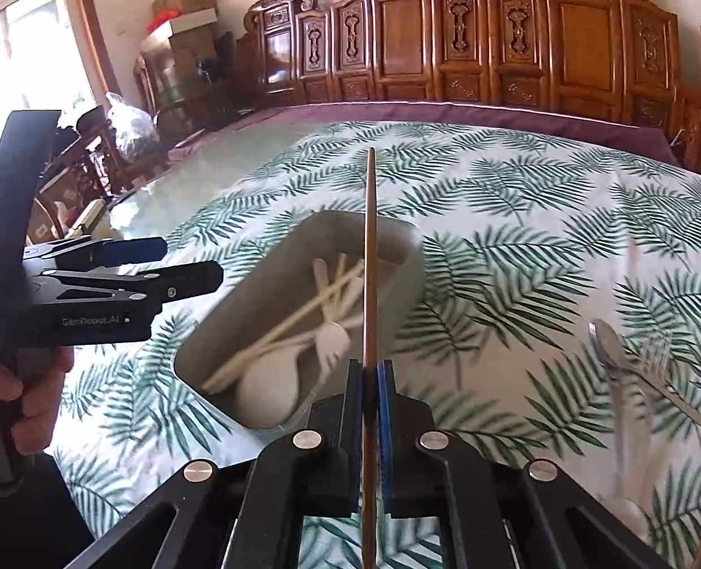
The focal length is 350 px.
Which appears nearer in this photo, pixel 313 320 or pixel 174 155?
pixel 313 320

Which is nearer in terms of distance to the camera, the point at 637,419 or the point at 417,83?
the point at 637,419

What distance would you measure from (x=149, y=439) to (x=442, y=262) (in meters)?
0.312

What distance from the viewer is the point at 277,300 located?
32.1 cm

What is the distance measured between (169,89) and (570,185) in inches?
79.53

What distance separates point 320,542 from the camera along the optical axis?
0.547ft

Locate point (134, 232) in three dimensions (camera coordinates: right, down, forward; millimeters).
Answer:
(-415, -99, 572)

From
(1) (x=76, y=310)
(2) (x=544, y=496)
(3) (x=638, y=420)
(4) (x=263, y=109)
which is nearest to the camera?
(2) (x=544, y=496)

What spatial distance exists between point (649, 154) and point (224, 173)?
106.9 cm

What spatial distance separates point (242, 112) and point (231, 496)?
2020 mm

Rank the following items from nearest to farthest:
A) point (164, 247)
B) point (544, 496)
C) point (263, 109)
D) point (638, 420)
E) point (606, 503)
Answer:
point (544, 496) < point (606, 503) < point (638, 420) < point (164, 247) < point (263, 109)

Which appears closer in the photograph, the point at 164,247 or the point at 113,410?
the point at 164,247

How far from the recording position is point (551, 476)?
6.0 cm

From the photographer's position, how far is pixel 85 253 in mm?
183

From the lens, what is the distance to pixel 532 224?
0.342 m

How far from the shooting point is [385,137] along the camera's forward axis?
0.615 meters

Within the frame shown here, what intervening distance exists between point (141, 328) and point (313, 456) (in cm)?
10.2

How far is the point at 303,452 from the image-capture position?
7.5 centimetres

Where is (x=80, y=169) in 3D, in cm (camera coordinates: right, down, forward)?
(-98.8, -41.4, 93.4)

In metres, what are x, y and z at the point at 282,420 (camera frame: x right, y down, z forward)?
(-0.048, 0.095, 0.227)

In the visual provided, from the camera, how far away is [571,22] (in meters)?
0.733

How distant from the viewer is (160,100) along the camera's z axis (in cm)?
154.9

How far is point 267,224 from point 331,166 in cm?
17.3
